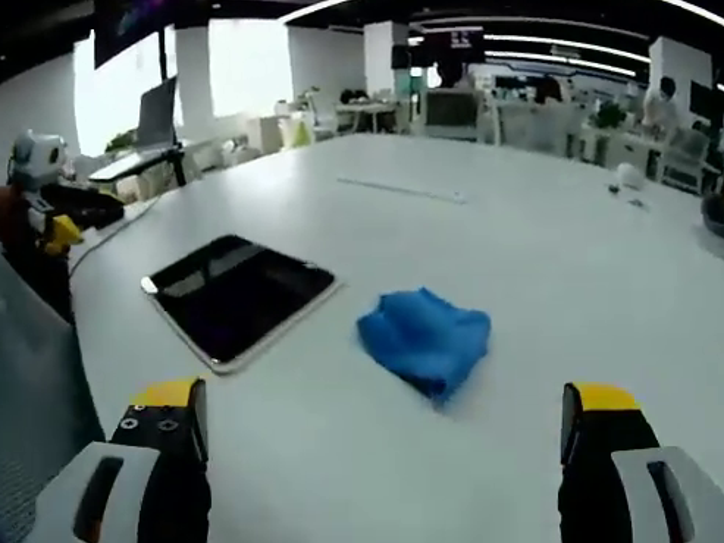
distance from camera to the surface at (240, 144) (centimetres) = 466
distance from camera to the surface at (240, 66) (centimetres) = 419
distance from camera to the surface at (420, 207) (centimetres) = 49
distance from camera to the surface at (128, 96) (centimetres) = 301
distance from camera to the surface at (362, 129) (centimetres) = 376
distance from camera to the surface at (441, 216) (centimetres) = 46
